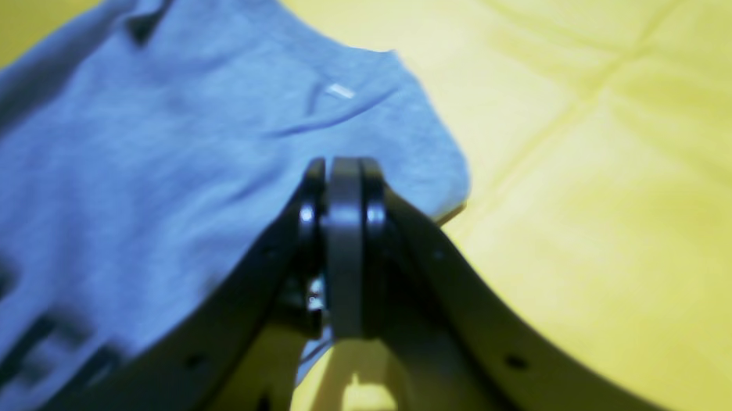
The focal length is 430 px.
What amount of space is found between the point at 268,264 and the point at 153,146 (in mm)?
186

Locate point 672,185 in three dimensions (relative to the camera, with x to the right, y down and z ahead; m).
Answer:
(0.155, -0.010, 0.222)

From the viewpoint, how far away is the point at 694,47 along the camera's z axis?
25.1cm

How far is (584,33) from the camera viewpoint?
25.5 cm

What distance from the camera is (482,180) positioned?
0.222 metres

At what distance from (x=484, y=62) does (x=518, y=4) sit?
1.94 inches

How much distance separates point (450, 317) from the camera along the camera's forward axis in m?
0.066

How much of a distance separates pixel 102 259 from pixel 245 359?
0.619 feet

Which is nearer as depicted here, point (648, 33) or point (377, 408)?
point (377, 408)

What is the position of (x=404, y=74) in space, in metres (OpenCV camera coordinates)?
(0.022, -0.074, 0.245)

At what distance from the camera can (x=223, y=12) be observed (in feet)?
0.860

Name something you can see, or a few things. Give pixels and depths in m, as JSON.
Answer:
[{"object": "grey fabric", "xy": [122, 159], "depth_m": 0.228}]

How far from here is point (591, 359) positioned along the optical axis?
0.190 meters

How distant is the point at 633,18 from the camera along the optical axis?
0.849 feet

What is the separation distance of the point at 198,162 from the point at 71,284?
0.281 ft

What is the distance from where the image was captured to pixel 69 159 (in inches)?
8.98
